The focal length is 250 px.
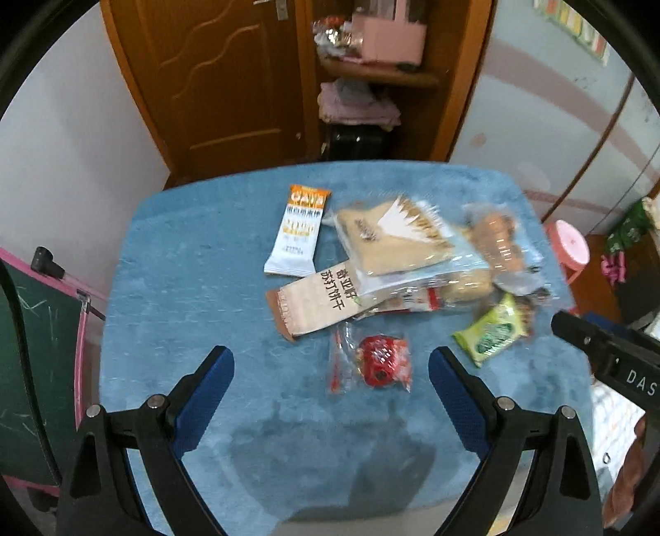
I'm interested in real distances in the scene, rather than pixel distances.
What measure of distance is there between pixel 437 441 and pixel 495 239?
211 mm

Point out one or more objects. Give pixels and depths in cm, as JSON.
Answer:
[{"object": "red candy", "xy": [381, 363], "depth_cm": 20.3}, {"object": "blue cloth", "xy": [173, 288], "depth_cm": 26.2}]

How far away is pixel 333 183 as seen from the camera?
32.5 cm

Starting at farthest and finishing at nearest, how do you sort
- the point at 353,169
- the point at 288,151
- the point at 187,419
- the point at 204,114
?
the point at 288,151
the point at 204,114
the point at 353,169
the point at 187,419

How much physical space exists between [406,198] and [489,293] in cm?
13.8

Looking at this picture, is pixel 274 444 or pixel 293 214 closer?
pixel 274 444

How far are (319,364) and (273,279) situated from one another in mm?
101

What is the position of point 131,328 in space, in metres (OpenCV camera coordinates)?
(-0.243, 0.061, 0.240)

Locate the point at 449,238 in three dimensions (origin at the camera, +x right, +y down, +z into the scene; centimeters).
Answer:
(11.7, -3.9, 22.2)

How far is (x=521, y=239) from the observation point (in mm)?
238

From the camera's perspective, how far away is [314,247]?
0.871 ft

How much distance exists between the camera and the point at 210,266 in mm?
274

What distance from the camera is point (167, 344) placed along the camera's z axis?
9.20 inches

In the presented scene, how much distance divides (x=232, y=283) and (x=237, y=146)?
1.248m

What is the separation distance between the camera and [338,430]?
201 millimetres

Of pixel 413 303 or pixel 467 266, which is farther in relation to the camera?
pixel 413 303

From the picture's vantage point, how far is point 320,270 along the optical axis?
27.0 cm

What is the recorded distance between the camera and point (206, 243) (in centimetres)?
28.8
